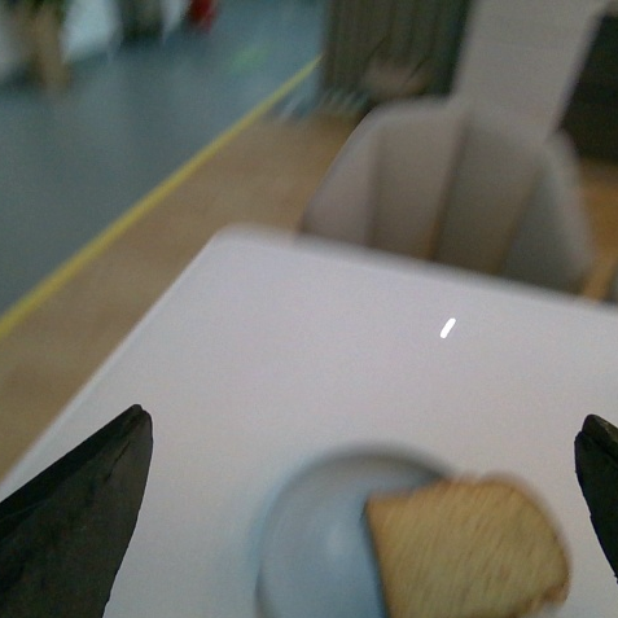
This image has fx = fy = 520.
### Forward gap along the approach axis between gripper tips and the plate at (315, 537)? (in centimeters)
~19.5 cm

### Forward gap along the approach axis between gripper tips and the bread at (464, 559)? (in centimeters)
~15.9 cm

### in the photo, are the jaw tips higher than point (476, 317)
no

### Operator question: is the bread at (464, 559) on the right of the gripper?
yes

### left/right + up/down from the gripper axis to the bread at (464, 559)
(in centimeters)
right 10.2 cm, down 27.1 cm

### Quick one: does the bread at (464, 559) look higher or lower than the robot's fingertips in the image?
lower

